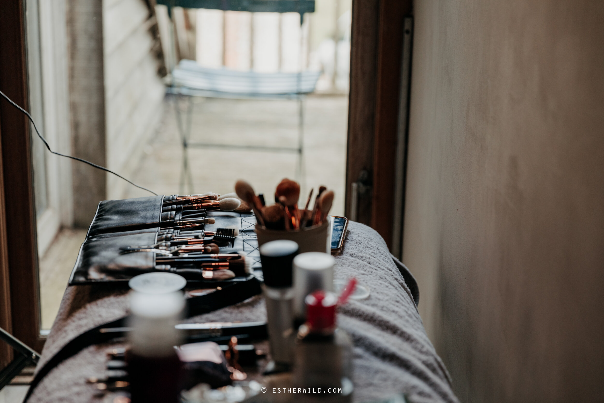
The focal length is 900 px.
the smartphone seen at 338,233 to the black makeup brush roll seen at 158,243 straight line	24.9cm
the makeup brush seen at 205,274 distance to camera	106.6cm
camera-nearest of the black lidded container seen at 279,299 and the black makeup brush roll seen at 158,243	the black lidded container
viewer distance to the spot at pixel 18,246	169.7cm
